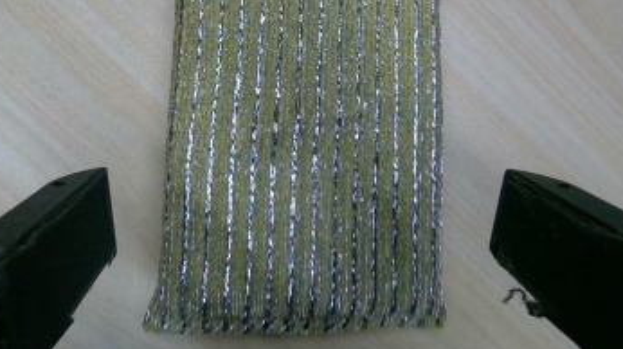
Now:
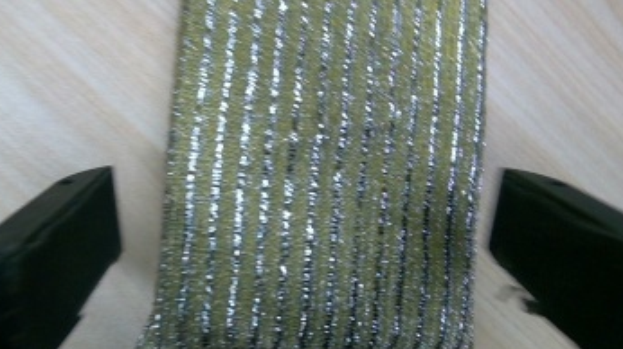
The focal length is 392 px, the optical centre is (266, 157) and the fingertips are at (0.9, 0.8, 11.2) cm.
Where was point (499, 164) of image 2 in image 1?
[457, 147]
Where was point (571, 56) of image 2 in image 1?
[542, 50]
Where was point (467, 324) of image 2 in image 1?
[436, 288]
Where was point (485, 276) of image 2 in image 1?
[450, 241]
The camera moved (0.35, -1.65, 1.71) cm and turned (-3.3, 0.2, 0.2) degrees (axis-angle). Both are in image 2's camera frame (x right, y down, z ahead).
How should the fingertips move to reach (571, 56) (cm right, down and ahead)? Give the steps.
Match in image 1: (542, 50)
Lens distortion: small
Without the rotation = (542, 50) rotated by (3.3, -0.2, -0.2) degrees = (544, 25)
Disparity in y = 25 - 56 = -31 px
Pixels from centre = 25 - 157 = -132 px
Depth = (focal length * move down - pixels from centre * move ahead) / disparity = (392 * (-1.65) - (-132) * 1.71) / (-31) = (-646.8 - (-225.72)) / (-31) = -421.08 / (-31) = 13.6 cm
Right of the camera = (x - centre x) * depth / focal length = (571 - 266) * 13.6 / 392 = 10.6 cm
Down from the camera = (y - centre y) * depth / focal length = (56 - 157) * 13.6 / 392 = -3.5 cm
From the fingertips = (right, down, depth) - fingertips = (10.6, -3.5, 13.6) - (0.9, 0.8, 11.2) = (9.7, -4.3, 2.4) cm
Between the fingers? no
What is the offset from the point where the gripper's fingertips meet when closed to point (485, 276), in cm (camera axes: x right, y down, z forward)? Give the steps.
Match in image 1: (450, 241)
Lens distortion: small
Without the rotation = (450, 241) rotated by (3.3, -0.2, -0.2) degrees = (447, 217)
Disparity in y = 217 - 276 = -59 px
Pixels from centre = 217 - 157 = 60 px
Depth = (focal length * move down - pixels from centre * move ahead) / disparity = (392 * (-1.65) - 60 * 1.71) / (-59) = (-646.8 - 102.6) / (-59) = -749.4 / (-59) = 12.7 cm
Right of the camera = (x - centre x) * depth / focal length = (485 - 266) * 12.7 / 392 = 7.1 cm
Down from the camera = (y - centre y) * depth / focal length = (276 - 157) * 12.7 / 392 = 3.9 cm
From the fingertips = (right, down, depth) - fingertips = (7.1, 3.9, 12.7) - (0.9, 0.8, 11.2) = (6.2, 3.1, 1.5) cm
Between the fingers? no
